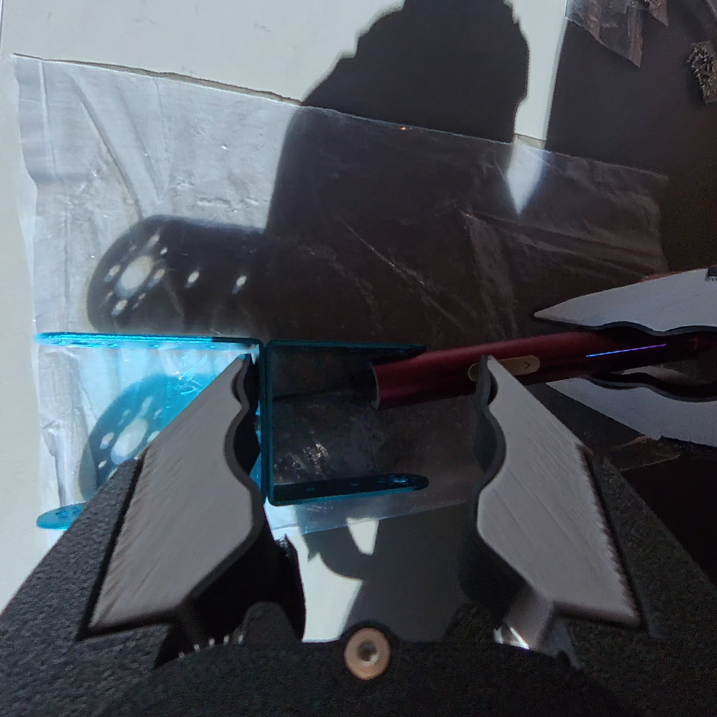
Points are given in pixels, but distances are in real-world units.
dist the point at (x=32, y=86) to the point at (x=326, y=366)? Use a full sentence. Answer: The real-world distance between the point at (x=32, y=86) and the point at (x=326, y=366) is approximately 13.7 cm.
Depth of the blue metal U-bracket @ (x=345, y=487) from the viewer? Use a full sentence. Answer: From the lens, the blue metal U-bracket @ (x=345, y=487) is about 14.8 cm away.
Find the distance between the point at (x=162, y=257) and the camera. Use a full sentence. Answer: From the viewpoint of this photo, the point at (x=162, y=257) is 15.4 cm away.
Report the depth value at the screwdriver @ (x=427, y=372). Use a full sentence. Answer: The range from the camera to the screwdriver @ (x=427, y=372) is 14.8 cm.
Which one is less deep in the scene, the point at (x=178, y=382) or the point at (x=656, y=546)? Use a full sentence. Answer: Looking at the point at (x=178, y=382) and the point at (x=656, y=546), the camera sits closer to the point at (x=656, y=546).
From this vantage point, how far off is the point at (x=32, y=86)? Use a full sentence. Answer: The picture puts the point at (x=32, y=86) at a depth of 14.9 cm.
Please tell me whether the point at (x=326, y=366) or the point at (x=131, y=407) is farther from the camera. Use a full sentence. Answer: Between the point at (x=326, y=366) and the point at (x=131, y=407), the object deeper in the scene is the point at (x=326, y=366).
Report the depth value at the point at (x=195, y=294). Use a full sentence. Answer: The point at (x=195, y=294) lies at roughly 15.6 cm from the camera.
